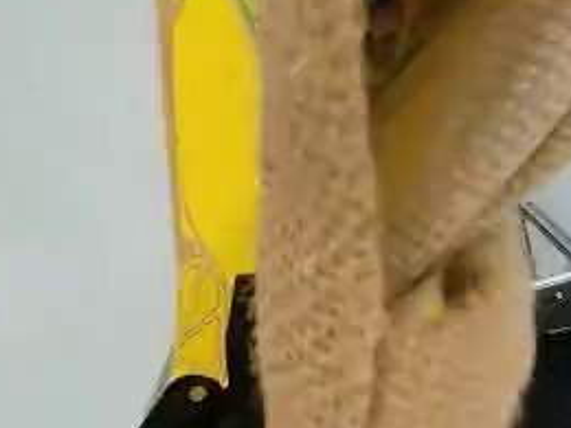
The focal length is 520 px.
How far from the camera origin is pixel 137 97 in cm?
82.5

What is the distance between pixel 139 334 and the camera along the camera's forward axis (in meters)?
1.000

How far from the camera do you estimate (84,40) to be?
79.3 centimetres

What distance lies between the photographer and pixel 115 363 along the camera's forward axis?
102.5cm

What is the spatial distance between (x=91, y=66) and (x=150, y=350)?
1.715 ft

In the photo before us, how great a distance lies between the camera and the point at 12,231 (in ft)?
3.033

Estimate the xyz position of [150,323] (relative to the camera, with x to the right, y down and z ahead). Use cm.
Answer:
(-24.5, 19.8, 98.9)

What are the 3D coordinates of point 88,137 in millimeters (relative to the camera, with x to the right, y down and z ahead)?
(-316, -125, 854)

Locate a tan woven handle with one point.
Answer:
(317, 128)

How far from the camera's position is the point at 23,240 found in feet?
3.053

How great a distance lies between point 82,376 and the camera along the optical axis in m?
1.039

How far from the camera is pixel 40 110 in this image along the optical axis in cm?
83.9
